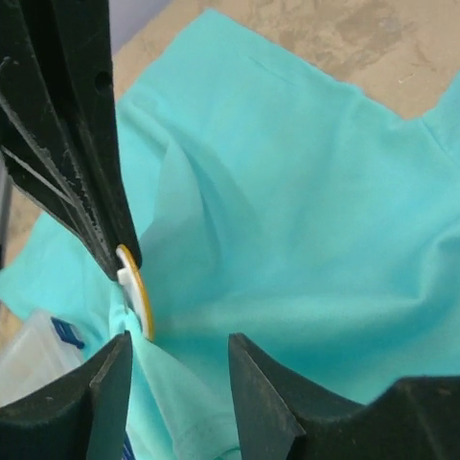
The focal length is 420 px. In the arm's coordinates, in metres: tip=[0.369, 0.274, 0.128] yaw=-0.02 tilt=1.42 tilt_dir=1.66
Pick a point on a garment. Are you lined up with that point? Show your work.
Garment: pixel (363, 235)
Where the gripper would land if lowered vertically: (298, 408)
Offset right in the picture ≈ 0.058 m
Offset up in the picture ≈ 0.088 m
Picture right, in the arm's axes = (cos(yaw), sin(yaw)) = (cos(-0.02), sin(-0.02)) = (1.000, -0.020)
Picture up, in the arm's axes = (-sin(yaw), cos(yaw)) = (0.020, 1.000)
Move = offset right × picture right + offset up × picture up = 0.058 × (1.000, -0.020) + 0.088 × (0.020, 1.000) = (0.060, 0.087) m
Goal = tip + move = (0.369, 0.274) + (0.060, 0.087) = (0.429, 0.361) m
Distance to move = √(0.060² + 0.087²) = 0.106 m
Lined up (within 0.02 m)? 0.106 ≥ 0.02, so no
